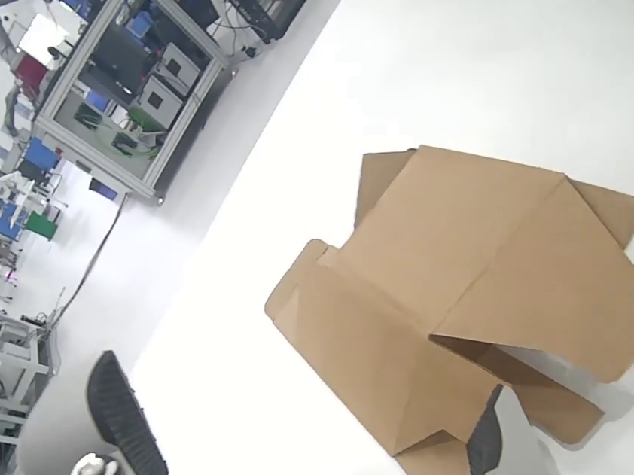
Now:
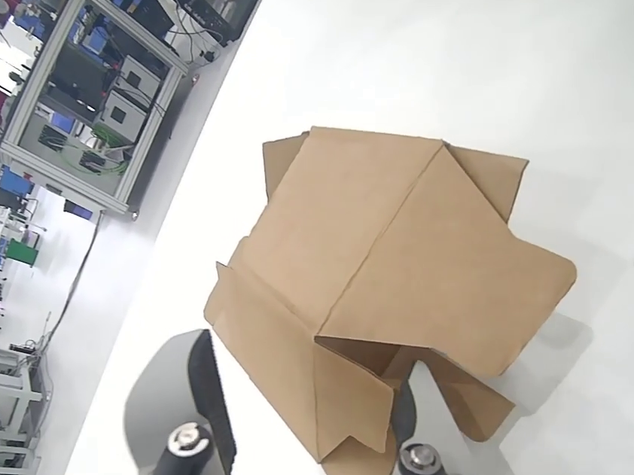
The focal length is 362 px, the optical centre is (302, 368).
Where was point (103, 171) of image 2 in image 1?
[134, 154]
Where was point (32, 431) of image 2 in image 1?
[34, 403]
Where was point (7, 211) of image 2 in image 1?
[31, 183]
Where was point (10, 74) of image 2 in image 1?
[49, 48]
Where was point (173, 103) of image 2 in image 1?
[210, 94]
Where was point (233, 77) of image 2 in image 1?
[302, 81]
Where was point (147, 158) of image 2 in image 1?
[179, 146]
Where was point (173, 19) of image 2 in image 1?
[219, 11]
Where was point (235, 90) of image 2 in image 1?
[304, 94]
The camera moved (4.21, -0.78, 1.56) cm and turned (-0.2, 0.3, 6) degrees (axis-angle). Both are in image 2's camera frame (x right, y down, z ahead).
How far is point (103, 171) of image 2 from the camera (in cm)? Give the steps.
Match in image 1: (134, 154)
Lens distortion: too large to triangulate
Depth ~ 252.4 cm
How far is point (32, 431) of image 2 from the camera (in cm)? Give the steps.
Match in image 1: (34, 403)
Lens distortion: too large to triangulate
Depth ~ 329.7 cm
